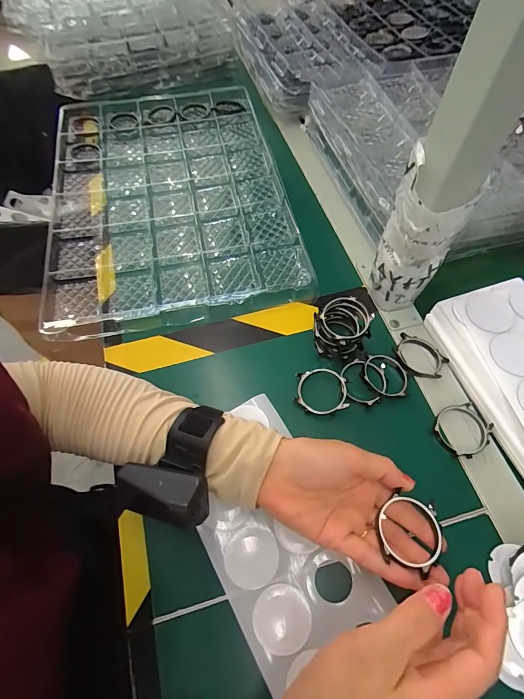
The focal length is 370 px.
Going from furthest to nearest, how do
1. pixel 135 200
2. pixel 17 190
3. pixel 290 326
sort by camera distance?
pixel 17 190 > pixel 135 200 > pixel 290 326

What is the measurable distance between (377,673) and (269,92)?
2.165 feet

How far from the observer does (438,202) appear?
28.4 centimetres

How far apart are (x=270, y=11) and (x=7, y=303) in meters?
0.787

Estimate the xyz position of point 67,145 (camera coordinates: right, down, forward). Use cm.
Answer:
(-29.2, -30.5, 54.8)

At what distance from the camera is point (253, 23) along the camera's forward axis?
0.657 m

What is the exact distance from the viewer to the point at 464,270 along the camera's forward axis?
1.635ft

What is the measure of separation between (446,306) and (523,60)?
20.2 centimetres

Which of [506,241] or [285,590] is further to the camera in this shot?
[506,241]

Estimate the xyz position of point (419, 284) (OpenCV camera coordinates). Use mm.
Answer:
(159, -66, 370)

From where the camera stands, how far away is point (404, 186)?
0.311 meters

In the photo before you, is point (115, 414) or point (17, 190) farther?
point (17, 190)

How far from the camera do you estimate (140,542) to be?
0.307 meters

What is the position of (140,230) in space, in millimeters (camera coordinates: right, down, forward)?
(-156, -153, 469)

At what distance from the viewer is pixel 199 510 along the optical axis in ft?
0.806

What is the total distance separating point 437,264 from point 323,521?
9.60 inches

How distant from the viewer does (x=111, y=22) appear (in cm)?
55.9

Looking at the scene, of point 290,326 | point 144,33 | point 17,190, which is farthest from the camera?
point 17,190

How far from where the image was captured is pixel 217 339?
0.412 m

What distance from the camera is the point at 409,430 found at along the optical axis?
34.2cm

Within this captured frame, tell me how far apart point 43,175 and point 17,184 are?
7.7cm

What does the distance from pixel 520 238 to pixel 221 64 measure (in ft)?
1.856

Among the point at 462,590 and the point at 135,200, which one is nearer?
the point at 462,590
